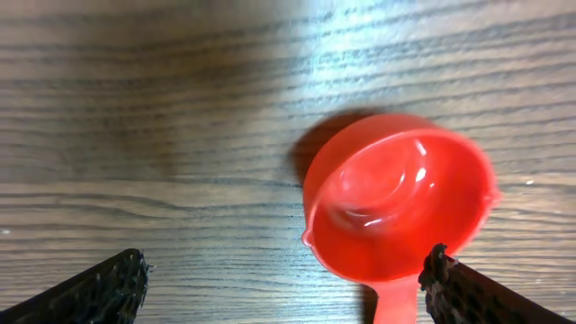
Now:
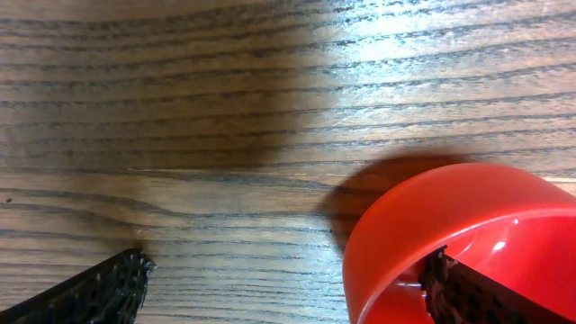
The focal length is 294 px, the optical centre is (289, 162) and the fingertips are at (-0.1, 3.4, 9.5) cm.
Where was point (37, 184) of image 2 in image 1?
[78, 189]
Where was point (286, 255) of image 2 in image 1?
[260, 235]
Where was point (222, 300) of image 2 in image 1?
[214, 272]
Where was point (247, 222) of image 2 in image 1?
[231, 212]
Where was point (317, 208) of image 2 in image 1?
[281, 200]
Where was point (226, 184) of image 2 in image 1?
[215, 185]
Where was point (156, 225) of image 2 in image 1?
[164, 217]
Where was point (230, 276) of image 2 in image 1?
[220, 253]
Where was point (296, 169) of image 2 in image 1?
[265, 173]
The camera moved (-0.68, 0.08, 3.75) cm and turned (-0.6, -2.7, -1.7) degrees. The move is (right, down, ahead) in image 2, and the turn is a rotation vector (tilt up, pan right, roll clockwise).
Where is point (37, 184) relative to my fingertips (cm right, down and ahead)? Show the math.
Same point in image 1: (78, 189)
Lens distortion: small
Corrected for the turn = (78, 189) rotated by (0.6, 2.7, 1.7) degrees = (98, 179)
Shift in x = 98 − 37 = 61 px
Pixels from centre = 98 − 289 = -191 px
Depth = (focal length × move right − pixels from centre × move ahead) ÷ shift = (294 × (-0.68) − (-191) × 3.75) ÷ 61 = (-199.92 − (-716.25)) ÷ 61 = 516.33 ÷ 61 = 8.5 cm
Right of the camera ≈ -7.4 cm
Down from the camera ≈ 0.7 cm
Offset = (right, down, depth) − fingertips = (-7.4, 0.7, 8.5) − (-0.1, 3.4, 9.5) = (-7.3, -2.7, -1.0) cm
Between the fingers? no
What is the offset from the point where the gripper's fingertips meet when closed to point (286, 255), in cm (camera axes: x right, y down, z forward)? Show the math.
Same point in image 1: (260, 235)
Lens distortion: small
Corrected for the turn = (260, 235) rotated by (0.6, 2.7, 1.7) degrees = (272, 231)
Shift in y = 231 − 255 = -24 px
Pixels from centre = 231 − 162 = 69 px
Depth = (focal length × move down − pixels from centre × move ahead) ÷ shift = (294 × 0.08 − 69 × 3.75) ÷ (-24) = (23.52 − 258.75) ÷ (-24) = -235.23 ÷ (-24) = 9.8 cm
Right of the camera = (x − centre x) × depth ÷ focal length = (286 − 289) × 9.8 ÷ 294 = -0.1 cm
Down from the camera = (y − centre y) × depth ÷ focal length = (255 − 162) × 9.8 ÷ 294 = 3.1 cm
Offset = (right, down, depth) − fingertips = (-0.1, 3.1, 9.8) − (-0.1, 3.4, 9.5) = (0.0, -0.3, 0.3) cm
Between the fingers? yes
